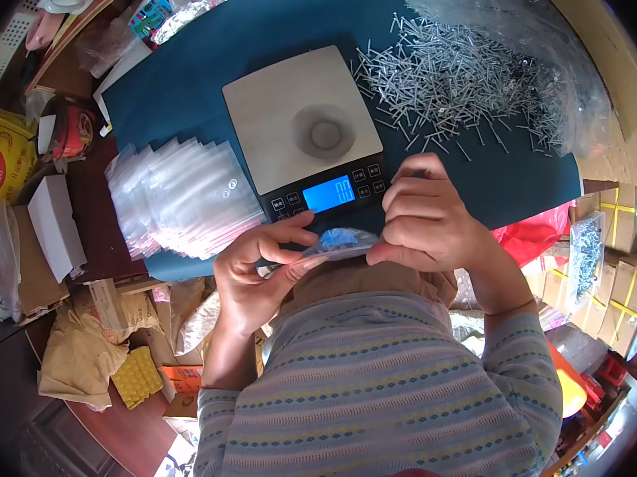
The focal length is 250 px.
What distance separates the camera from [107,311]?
494 mm

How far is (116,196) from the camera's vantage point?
1.027 feet

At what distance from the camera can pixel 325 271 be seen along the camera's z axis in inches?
14.66

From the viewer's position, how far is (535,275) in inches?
27.76

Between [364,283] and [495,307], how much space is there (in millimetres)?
192

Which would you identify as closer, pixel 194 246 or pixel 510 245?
pixel 194 246

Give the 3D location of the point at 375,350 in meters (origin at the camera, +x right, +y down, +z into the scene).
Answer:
(0.057, 0.112, 0.222)

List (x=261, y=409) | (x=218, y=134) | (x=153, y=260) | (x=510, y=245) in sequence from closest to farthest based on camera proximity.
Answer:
(x=261, y=409)
(x=218, y=134)
(x=153, y=260)
(x=510, y=245)

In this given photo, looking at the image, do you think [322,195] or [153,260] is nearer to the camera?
[322,195]

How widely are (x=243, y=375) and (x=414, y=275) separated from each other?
0.279 m

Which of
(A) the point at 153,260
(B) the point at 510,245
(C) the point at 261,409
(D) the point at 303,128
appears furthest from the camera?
(B) the point at 510,245

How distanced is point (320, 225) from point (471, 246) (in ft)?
0.632

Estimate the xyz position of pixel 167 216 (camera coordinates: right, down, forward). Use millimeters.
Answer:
(-221, -32, 309)

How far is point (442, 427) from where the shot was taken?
14.1 cm

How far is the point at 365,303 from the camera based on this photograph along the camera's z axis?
30.8cm

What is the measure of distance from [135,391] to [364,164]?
132.8 centimetres

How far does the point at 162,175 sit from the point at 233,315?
0.243m

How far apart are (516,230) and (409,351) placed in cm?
67.1

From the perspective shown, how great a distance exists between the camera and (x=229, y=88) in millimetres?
256

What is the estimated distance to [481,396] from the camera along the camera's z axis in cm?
14.5

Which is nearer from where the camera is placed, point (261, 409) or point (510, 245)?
point (261, 409)

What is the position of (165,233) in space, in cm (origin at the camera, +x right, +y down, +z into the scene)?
(-22.9, -0.7, 31.7)

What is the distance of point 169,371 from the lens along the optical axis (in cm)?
90.1
